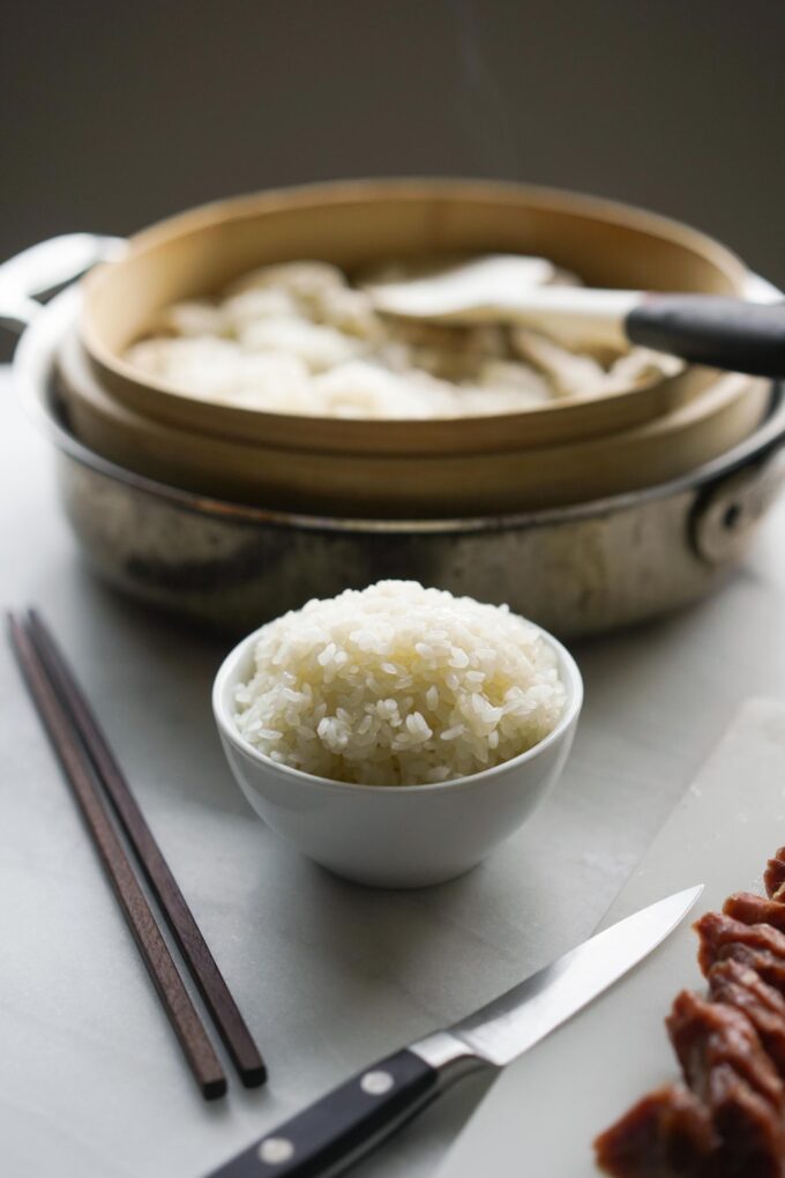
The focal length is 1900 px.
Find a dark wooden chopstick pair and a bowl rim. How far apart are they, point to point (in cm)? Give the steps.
Dark wooden chopstick pair: pixel (121, 875), depth ~ 57.1 cm
Bowl rim: pixel (357, 788), depth ~ 51.6 cm
Offset across the image ~ 7.8 cm
Depth offset = 57.1 - 51.6 = 5.5 cm
Distance = sqrt(offset across the image**2 + depth offset**2) = sqrt(7.8**2 + 5.5**2) = 9.5 cm
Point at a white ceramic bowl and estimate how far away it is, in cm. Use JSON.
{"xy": [394, 811], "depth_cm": 51.9}
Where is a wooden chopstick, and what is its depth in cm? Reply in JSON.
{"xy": [121, 872], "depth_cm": 57.2}
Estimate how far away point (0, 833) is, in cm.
59.7
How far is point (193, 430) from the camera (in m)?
0.66
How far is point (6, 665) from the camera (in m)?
0.69
